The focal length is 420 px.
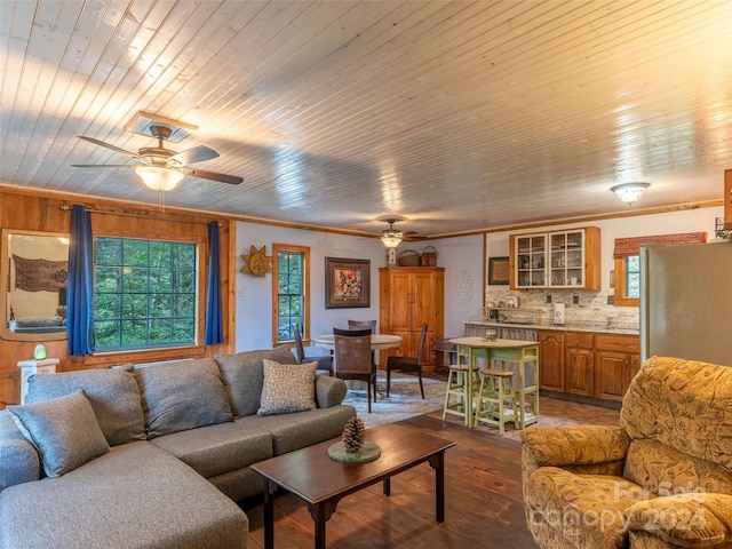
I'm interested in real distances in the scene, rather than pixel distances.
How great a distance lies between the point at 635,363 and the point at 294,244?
16.2ft

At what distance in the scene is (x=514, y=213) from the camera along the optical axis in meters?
5.73

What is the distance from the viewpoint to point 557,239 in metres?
6.08

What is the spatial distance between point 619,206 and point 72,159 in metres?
5.93

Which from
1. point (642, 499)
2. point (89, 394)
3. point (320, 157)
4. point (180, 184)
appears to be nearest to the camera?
point (642, 499)

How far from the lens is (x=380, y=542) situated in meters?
2.35

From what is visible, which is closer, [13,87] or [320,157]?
[13,87]

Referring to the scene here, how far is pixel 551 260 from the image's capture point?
613cm

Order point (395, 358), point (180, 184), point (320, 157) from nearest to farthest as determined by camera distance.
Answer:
point (320, 157)
point (180, 184)
point (395, 358)

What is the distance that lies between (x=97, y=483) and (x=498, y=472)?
270 centimetres

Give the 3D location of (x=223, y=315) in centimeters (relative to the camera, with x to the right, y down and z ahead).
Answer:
(-198, 57, 580)

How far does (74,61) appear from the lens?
2004 mm

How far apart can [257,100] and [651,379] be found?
263 centimetres

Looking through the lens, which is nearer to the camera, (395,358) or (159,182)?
(159,182)

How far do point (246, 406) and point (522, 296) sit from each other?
485cm

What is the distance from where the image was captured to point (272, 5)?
159 centimetres

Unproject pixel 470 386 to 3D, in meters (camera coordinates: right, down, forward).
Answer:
(1.11, 1.18, 4.42)

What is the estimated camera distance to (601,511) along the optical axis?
1734mm

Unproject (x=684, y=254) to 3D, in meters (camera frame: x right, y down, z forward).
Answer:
(1.86, -0.12, 2.44)

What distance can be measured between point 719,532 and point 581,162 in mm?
2825

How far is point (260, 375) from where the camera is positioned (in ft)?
11.5

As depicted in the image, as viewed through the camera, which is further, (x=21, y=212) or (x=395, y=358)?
(x=395, y=358)

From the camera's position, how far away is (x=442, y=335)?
309 inches
